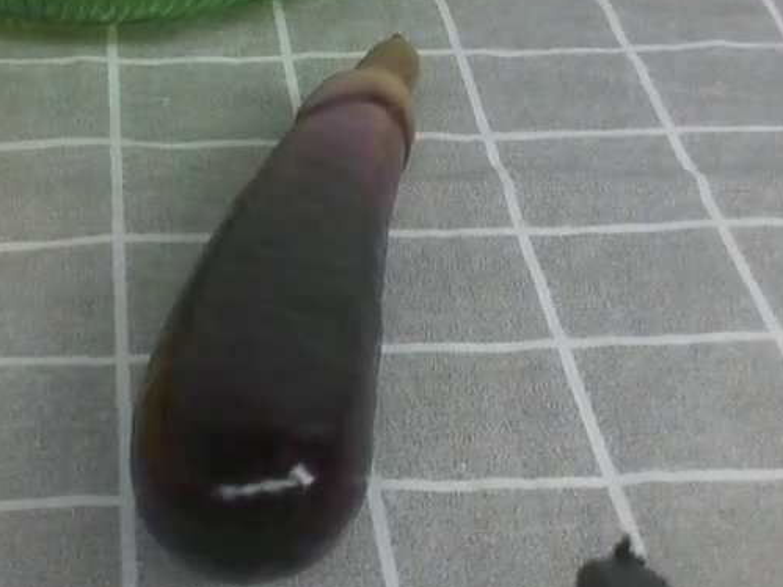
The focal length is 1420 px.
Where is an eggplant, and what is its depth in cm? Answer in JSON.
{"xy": [250, 449], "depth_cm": 23.2}
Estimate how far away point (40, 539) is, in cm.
26.8
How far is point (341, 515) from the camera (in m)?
0.235
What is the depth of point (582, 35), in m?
0.405
